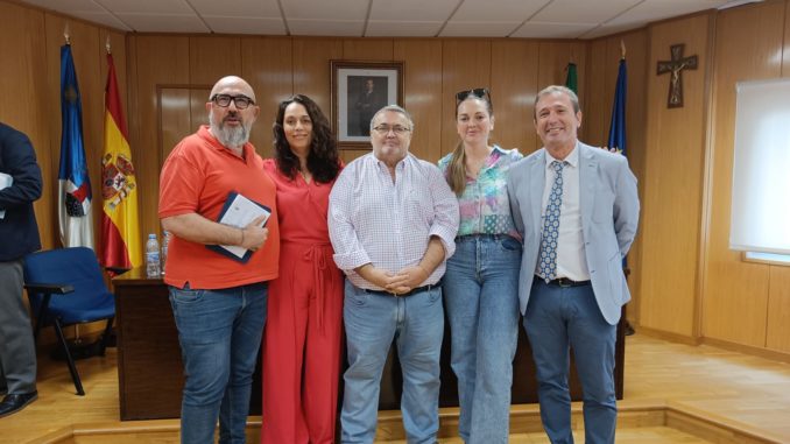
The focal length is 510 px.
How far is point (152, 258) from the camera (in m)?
2.736
